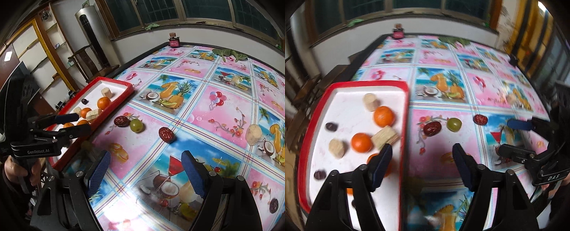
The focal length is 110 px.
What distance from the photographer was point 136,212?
4.57 inches

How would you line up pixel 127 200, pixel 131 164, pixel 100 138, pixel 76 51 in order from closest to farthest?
pixel 127 200, pixel 131 164, pixel 100 138, pixel 76 51

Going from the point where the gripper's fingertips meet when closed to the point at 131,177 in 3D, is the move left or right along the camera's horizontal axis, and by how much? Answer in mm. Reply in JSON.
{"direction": "left", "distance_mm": 22}

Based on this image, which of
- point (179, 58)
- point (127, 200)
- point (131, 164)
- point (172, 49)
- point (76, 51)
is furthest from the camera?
point (76, 51)

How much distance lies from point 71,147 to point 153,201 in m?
0.197

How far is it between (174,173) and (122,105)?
0.202 meters

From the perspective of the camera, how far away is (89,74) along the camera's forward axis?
1.460 meters

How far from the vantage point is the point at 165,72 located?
1.052 ft

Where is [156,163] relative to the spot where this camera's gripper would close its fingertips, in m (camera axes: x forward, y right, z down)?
(0.030, 0.015, 0.027)

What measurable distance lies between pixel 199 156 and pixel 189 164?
0.231 ft

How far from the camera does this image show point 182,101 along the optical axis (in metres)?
0.223

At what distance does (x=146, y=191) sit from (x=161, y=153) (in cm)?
6.5

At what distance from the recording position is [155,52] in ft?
1.610

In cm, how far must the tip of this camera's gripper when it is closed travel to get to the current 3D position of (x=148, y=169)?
4.5

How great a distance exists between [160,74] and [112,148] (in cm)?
26.1

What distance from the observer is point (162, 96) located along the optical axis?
0.253 m

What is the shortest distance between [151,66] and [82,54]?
1525 mm

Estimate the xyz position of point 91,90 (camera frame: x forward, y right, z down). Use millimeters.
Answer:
(378, -209, -124)

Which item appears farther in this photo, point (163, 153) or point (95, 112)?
point (95, 112)

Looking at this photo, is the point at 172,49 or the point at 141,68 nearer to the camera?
the point at 141,68

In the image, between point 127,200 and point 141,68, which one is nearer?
point 127,200

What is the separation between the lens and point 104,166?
94 millimetres

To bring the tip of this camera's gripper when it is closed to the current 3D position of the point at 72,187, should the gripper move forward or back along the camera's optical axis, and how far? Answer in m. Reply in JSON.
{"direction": "back", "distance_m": 0.076}

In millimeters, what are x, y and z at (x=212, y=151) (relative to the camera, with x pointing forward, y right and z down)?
(142, 104, 45)

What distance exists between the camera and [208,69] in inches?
10.80

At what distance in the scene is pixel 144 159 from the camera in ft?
0.557

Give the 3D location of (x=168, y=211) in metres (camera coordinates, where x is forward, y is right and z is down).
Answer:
(0.107, 0.031, 0.119)
